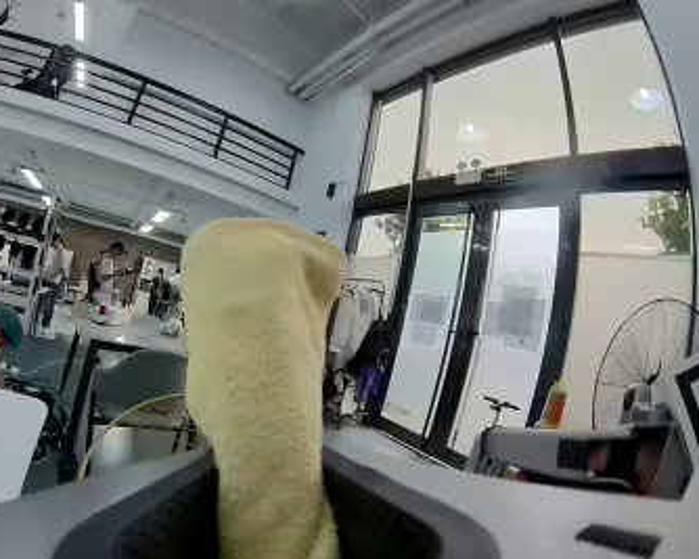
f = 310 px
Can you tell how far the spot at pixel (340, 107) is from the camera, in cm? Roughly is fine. 470 centimeters
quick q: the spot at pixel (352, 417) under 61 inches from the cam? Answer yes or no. no
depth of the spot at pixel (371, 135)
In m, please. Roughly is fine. 4.48 meters
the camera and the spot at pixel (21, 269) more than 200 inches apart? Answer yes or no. no
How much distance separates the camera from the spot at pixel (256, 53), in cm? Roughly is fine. 438 centimeters
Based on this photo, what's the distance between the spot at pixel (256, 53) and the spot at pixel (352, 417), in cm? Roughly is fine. 549 centimeters
